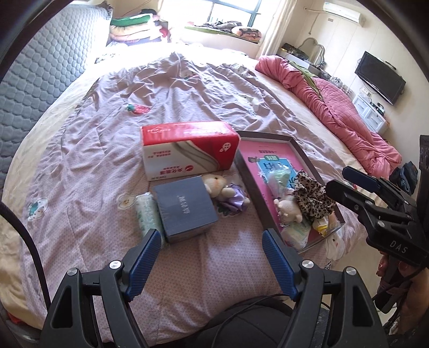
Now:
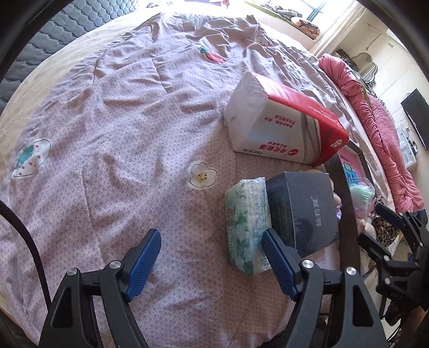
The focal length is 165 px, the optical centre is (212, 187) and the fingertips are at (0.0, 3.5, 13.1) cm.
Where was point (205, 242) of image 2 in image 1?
[128, 236]
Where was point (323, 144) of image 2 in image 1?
[211, 153]
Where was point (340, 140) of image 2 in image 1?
[227, 144]
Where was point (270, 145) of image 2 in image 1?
[166, 170]
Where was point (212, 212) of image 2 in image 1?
[132, 220]
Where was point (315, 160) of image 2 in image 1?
[218, 166]
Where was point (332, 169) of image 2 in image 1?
[241, 166]
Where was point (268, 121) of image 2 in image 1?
[151, 158]
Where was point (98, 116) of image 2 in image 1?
[70, 179]
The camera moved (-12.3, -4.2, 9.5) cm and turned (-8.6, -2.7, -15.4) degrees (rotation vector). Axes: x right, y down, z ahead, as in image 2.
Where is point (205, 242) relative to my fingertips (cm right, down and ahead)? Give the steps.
Same point in image 1: (128, 236)
Lens distortion: too large to triangulate
Depth ≈ 14.3 cm
Right of the camera ≈ -0.7 cm
Down from the camera ≈ 5.0 cm
Offset = (right, down, depth) - fingertips = (-0.7, 5.0, 14.3) - (0.0, 3.5, 13.1) = (-0.7, 1.5, 1.2) cm
Is that point where the fingertips would close? maybe
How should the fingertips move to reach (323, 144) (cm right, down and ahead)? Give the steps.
Same point in image 1: (211, 153)
Lens distortion: too large to triangulate
Depth ≈ 18.9 cm
Right of the camera ≈ 15.7 cm
Down from the camera ≈ -6.1 cm
Offset = (right, down, depth) - fingertips = (15.7, -6.1, 18.9) - (0.0, 3.5, 13.1) = (15.7, -9.6, 5.8) cm
Is that point where the fingertips would close? no
